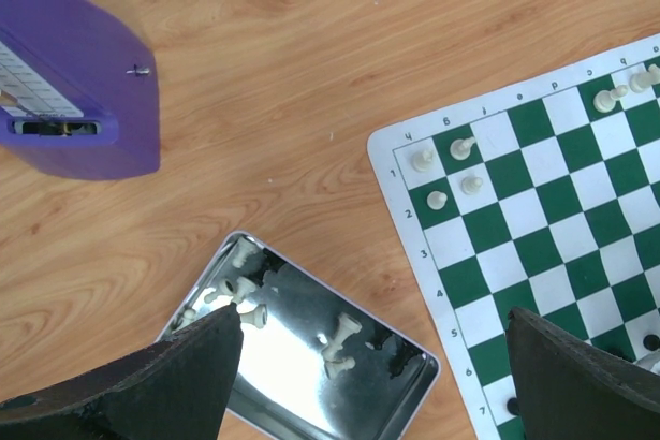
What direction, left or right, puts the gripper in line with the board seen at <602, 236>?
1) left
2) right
2
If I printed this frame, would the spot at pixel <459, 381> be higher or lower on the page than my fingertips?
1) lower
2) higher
1
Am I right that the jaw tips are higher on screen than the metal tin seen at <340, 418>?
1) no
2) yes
2
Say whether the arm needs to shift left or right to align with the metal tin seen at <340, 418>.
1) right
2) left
2
